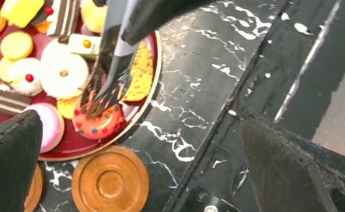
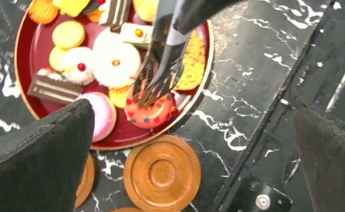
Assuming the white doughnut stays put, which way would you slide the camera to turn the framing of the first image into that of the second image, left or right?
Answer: Left
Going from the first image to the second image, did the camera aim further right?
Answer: No
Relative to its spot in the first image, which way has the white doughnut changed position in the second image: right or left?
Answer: Right
